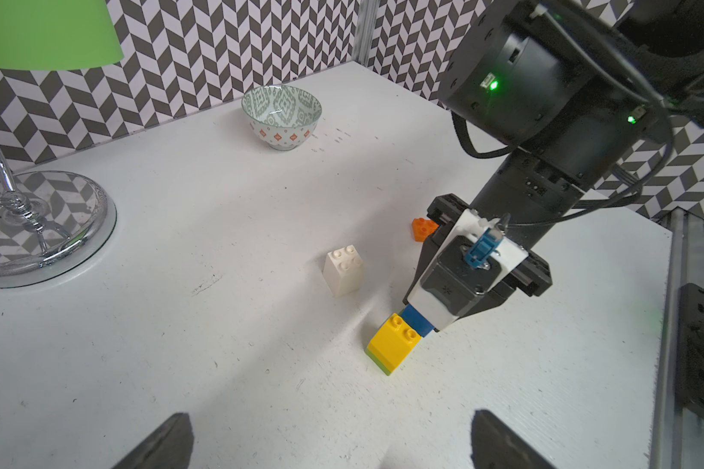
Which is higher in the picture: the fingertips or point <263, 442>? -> The fingertips.
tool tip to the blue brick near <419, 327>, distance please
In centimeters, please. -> 18.7 centimetres.
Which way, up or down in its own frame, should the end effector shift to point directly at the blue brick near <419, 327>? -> Down.
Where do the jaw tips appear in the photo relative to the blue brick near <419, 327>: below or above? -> Below.
